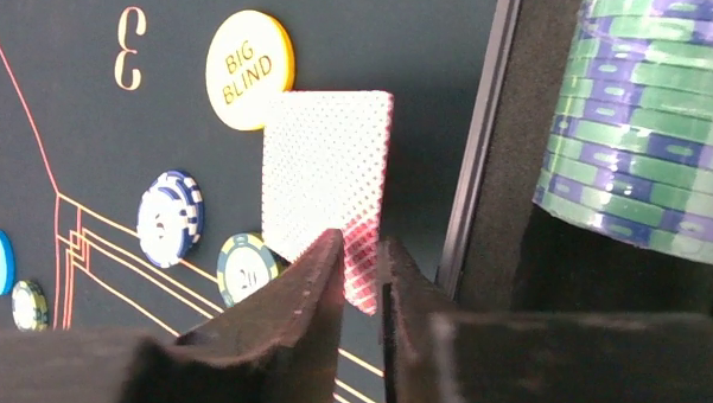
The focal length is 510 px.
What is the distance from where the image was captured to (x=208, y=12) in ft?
0.778

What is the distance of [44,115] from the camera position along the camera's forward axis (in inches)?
13.64

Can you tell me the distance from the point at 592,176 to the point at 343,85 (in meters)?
0.127

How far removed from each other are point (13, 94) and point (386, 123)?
35.1 cm

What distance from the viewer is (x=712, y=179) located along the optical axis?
0.070m

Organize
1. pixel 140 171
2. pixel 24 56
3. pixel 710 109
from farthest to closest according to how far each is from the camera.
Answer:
1. pixel 24 56
2. pixel 140 171
3. pixel 710 109

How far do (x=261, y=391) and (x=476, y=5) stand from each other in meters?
0.136

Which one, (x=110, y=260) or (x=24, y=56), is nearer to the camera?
(x=110, y=260)

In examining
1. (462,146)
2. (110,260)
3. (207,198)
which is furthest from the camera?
(110,260)

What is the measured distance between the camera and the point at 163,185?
0.256m

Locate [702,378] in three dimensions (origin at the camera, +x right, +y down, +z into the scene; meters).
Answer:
(0.022, 0.011, 0.031)

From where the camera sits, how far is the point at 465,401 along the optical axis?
0.033 meters

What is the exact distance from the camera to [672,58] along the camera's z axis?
0.231 feet

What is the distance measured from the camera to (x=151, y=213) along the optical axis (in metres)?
0.259

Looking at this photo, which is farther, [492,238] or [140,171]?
[140,171]

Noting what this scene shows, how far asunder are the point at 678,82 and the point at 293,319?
70 millimetres

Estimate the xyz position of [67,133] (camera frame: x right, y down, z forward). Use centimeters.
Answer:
(-18.3, -4.3, 32.8)

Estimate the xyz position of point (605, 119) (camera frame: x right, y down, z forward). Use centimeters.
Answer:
(3.9, -1.3, 7.8)

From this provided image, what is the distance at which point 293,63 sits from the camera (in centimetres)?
20.5

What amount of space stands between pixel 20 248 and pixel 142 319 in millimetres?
161

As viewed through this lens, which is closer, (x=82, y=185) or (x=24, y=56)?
(x=82, y=185)

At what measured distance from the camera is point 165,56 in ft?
0.851

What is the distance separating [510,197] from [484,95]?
0.022 meters
